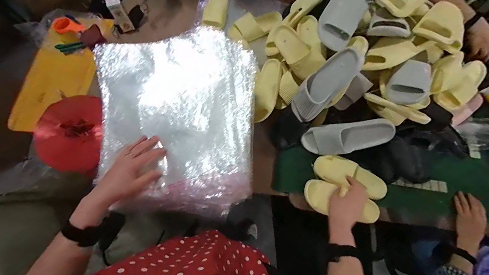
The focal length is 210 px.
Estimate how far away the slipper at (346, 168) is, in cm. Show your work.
Opposite edges: (314, 161), (387, 190)
Real size across the line of sight ≈ 28.1 cm
Size in pixels = sqrt((387 - 314)^2 + (190 - 161)^2) = 79 px
Distance = focal length * real size / size in pixels = 210 * 28.1 / 79 = 74.7 cm
